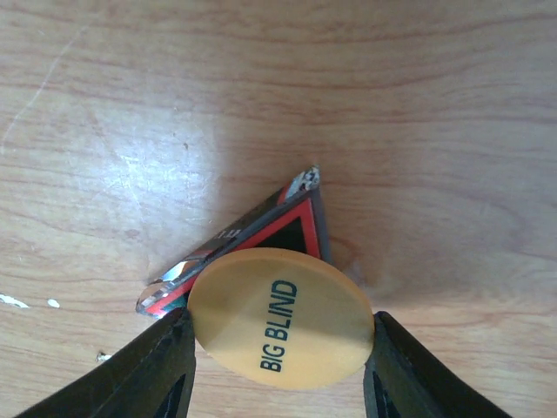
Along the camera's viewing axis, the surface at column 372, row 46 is 6.8 centimetres out.
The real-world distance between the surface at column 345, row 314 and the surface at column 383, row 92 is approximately 5.1 centimetres.
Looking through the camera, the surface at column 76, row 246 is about 10.2 centimetres away.
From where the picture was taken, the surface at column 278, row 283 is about 8.0 centimetres away.
